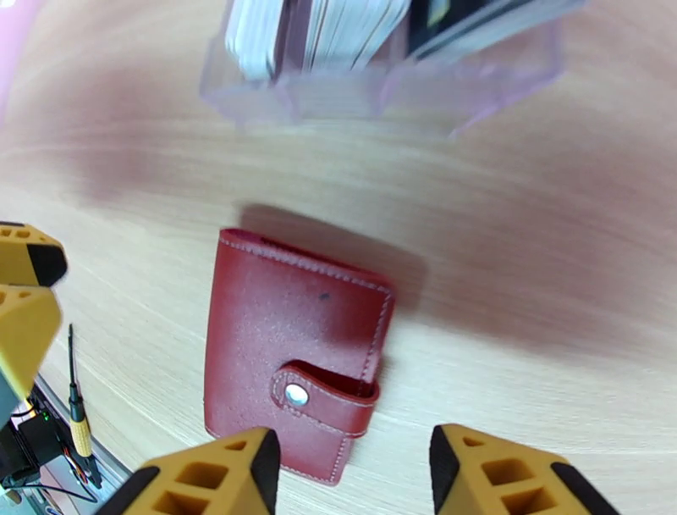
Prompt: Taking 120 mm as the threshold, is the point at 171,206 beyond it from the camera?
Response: Yes

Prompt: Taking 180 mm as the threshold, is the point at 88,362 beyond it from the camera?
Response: Yes

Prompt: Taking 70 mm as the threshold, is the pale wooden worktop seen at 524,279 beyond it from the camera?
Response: Yes

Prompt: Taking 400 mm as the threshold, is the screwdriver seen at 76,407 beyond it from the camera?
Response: No

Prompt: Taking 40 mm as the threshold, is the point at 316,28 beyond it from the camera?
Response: Yes

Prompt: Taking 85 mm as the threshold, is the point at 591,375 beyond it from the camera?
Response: Yes

